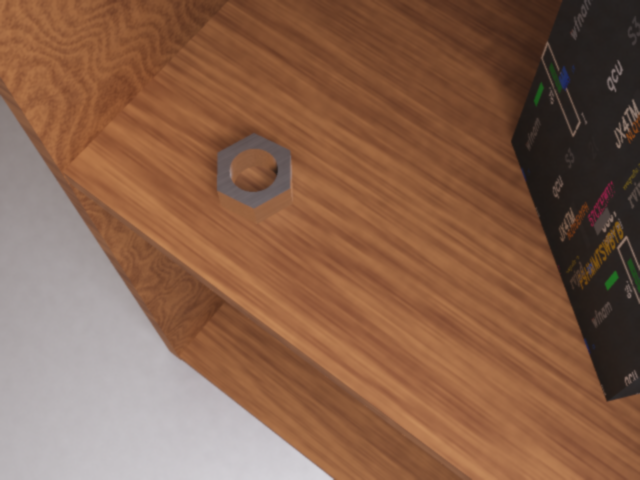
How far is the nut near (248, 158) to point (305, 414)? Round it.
They're about 27 cm apart.
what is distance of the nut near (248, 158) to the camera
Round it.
The depth is 32 cm.
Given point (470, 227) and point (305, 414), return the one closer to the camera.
Point (470, 227) is the nearer one.
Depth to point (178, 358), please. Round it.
58 cm, roughly.
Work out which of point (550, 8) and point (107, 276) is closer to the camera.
It's point (550, 8).
